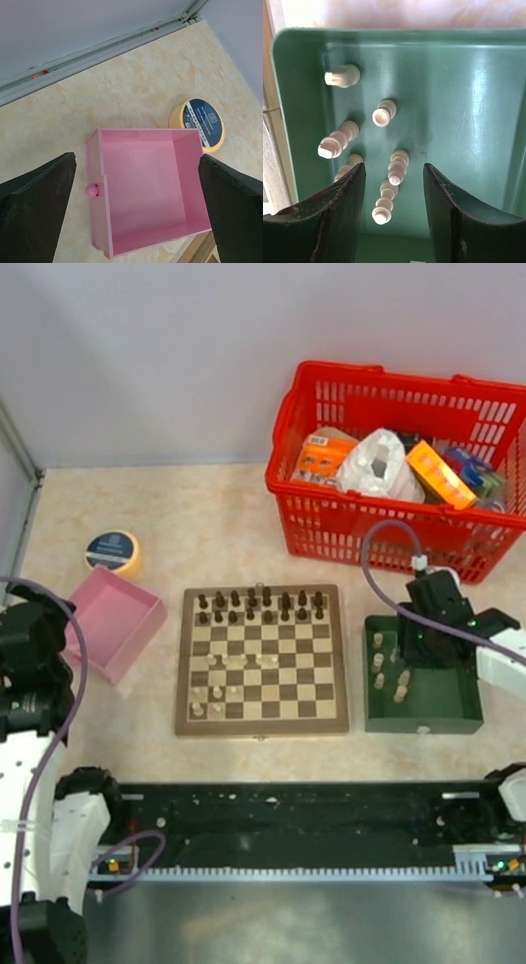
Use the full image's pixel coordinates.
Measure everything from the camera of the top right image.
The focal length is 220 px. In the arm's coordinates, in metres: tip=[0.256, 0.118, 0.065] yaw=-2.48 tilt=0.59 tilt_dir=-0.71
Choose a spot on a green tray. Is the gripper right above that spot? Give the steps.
Green tray: at (485, 113)
Spot straight below the gripper: (403, 143)
Error right in the image ≈ 0.068 m
Error up in the image ≈ 0.030 m
Image right, in the arm's axes = (cos(yaw), sin(yaw)) = (cos(-2.48), sin(-2.48)) = (-0.789, -0.614)
Image up, in the arm's axes = (-sin(yaw), cos(yaw)) = (0.614, -0.789)
Move = error right × image right + error up × image up = 0.068 × (-0.789, -0.614) + 0.030 × (0.614, -0.789) = (-0.035, -0.065) m
New position = tip + move = (0.256, 0.118) + (-0.035, -0.065) = (0.221, 0.053) m
Length of the move = √((-0.035)² + (-0.065)²) = 0.074 m
Lined up (within 0.02 m)? 0.074 ≥ 0.02, so no
